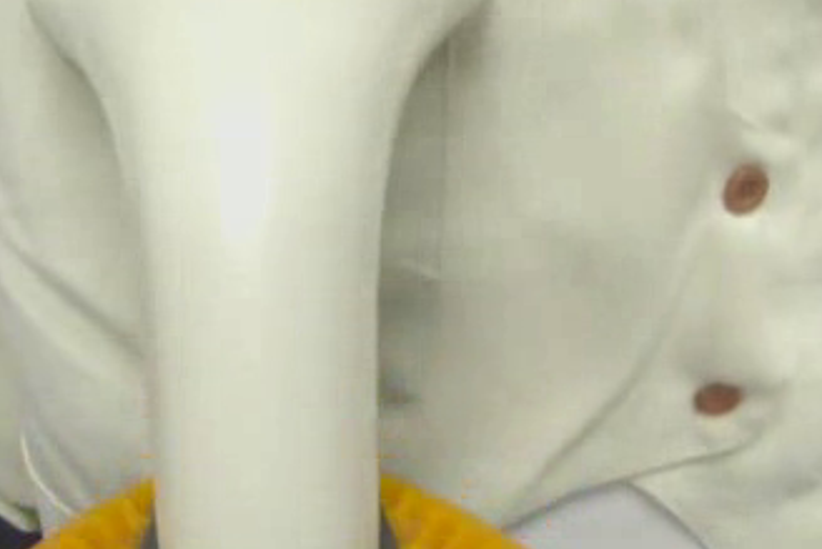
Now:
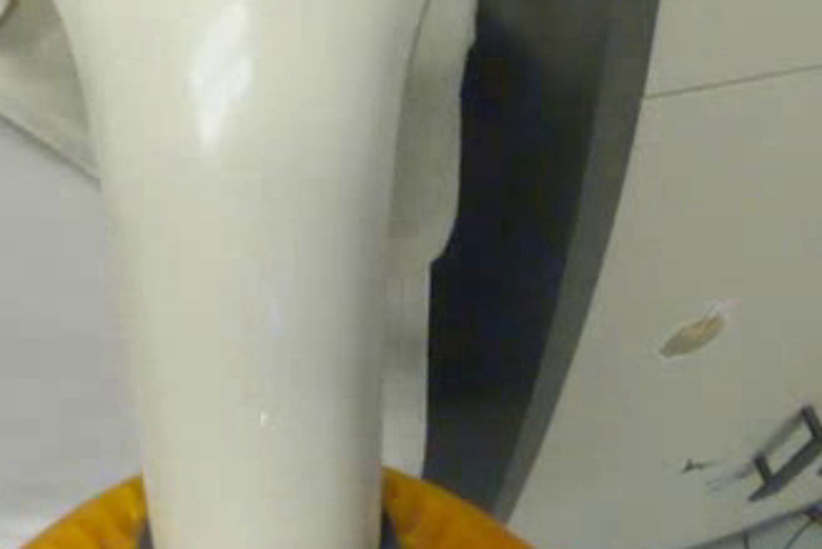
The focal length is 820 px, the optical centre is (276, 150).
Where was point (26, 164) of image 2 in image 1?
[681, 521]
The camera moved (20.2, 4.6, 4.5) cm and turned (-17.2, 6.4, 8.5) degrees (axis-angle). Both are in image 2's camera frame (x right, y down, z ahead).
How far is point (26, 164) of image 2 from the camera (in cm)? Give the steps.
In image 1: (681, 521)
Lens distortion: too large to triangulate
Depth: about 23.5 cm
